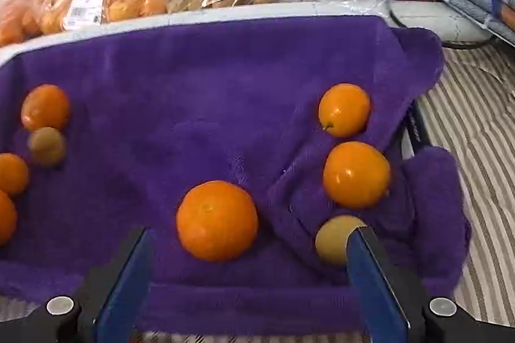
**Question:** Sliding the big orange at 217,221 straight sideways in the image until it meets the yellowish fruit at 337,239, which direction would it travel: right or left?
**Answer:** Right.

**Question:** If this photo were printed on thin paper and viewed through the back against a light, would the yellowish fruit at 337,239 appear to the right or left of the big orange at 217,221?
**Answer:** Left.

